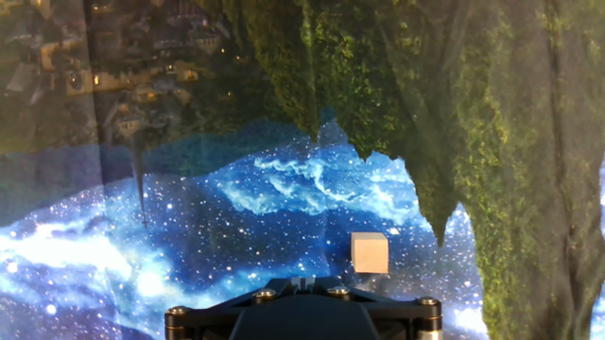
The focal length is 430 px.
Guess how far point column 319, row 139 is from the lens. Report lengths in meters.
0.397 metres
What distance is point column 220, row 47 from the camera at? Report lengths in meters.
0.390 metres
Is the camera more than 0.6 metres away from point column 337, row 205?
No
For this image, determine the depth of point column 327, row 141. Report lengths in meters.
0.397 metres
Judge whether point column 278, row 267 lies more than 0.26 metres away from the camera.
Yes
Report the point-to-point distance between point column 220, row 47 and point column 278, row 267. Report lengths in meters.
0.212 metres
